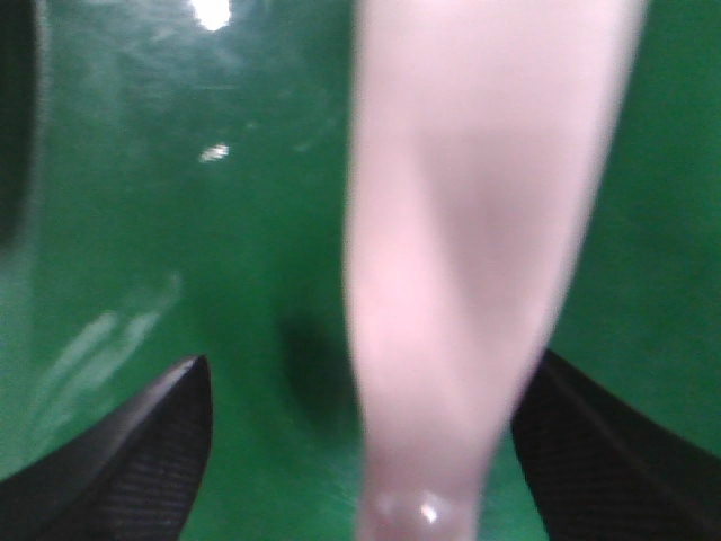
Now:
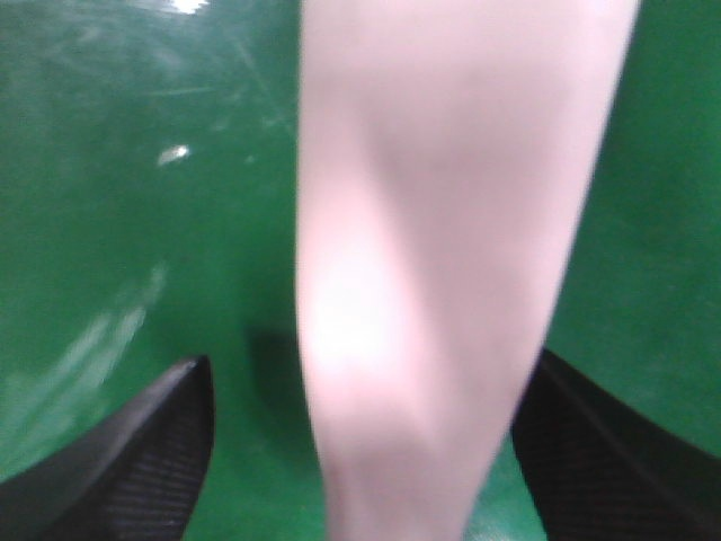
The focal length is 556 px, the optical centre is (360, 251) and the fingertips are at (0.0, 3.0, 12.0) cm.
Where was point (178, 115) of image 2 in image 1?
[234, 107]
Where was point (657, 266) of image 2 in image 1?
[660, 263]
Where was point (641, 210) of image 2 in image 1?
[645, 209]
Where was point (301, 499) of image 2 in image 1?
[325, 489]
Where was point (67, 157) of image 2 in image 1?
[136, 139]
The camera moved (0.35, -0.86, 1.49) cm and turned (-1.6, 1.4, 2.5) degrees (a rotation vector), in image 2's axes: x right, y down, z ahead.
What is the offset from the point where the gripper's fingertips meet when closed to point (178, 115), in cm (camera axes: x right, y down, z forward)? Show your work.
Match in image 1: (234, 107)
Lens distortion: small
Corrected for the turn = (234, 107) rotated by (1.6, -1.4, -2.5) degrees = (212, 95)
Shift in x = 212 − 178 = 34 px
Pixels from centre = 212 − 360 = -148 px
Depth = (focal length × move right − pixels from centre × move ahead) / shift = (556 × 0.35 − (-148) × 1.49) / 34 = (194.6 − (-220.52)) / 34 = 415.12 / 34 = 12.2 cm
Right of the camera = (x − centre x) × depth / focal length = (178 − 360) × 12.2 / 556 = -4.0 cm
Down from the camera = (y − centre y) × depth / focal length = (115 − 251) × 12.2 / 556 = -3.0 cm
From the fingertips = (right, down, depth) − fingertips = (-4.0, -3.0, 12.2) − (0.0, 3.0, 12.0) = (-4.0, -6.0, 0.2) cm
Between the fingers? no
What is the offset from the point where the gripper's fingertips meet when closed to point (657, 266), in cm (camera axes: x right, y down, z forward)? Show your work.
Match in image 1: (660, 263)
Lens distortion: small
Corrected for the turn = (660, 263) rotated by (1.6, -1.4, -2.5) degrees = (643, 235)
Shift in y = 235 − 266 = -31 px
Pixels from centre = 235 − 251 = -16 px
Depth = (focal length × move down − pixels from centre × move ahead) / shift = (556 × (-0.86) − (-16) × 1.49) / (-31) = (-478.16 − (-23.84)) / (-31) = -454.32 / (-31) = 14.7 cm
Right of the camera = (x − centre x) × depth / focal length = (657 − 360) × 14.7 / 556 = 7.9 cm
Down from the camera = (y − centre y) × depth / focal length = (266 − 251) × 14.7 / 556 = 0.4 cm
From the fingertips = (right, down, depth) − fingertips = (7.9, 0.4, 14.7) − (0.0, 3.0, 12.0) = (7.9, -2.6, 2.7) cm
Between the fingers? no
